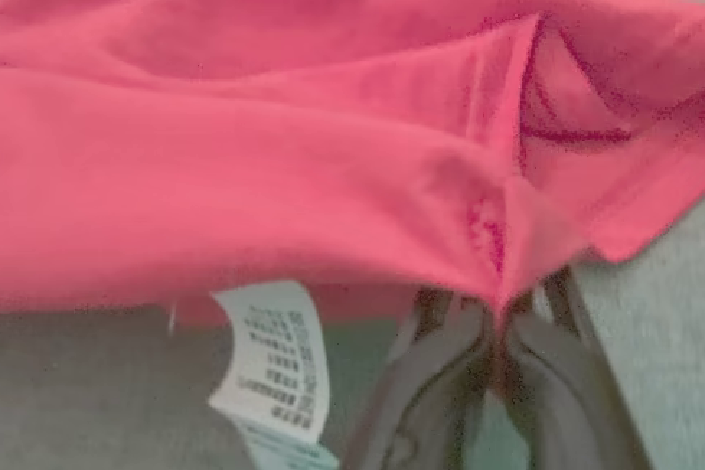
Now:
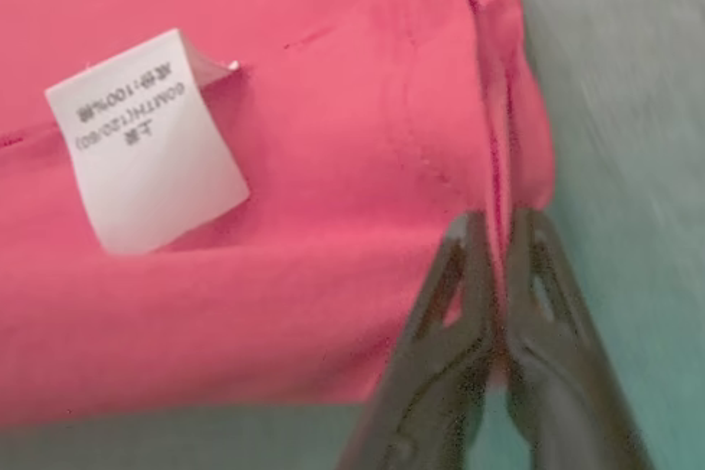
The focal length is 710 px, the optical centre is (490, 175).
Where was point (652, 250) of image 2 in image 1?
out of view
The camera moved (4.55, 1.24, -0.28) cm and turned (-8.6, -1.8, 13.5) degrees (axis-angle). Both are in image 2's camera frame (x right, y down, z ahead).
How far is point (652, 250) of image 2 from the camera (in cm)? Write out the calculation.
In image 1: out of view, so can't triangulate
Estimated depth ~ 14.6 cm
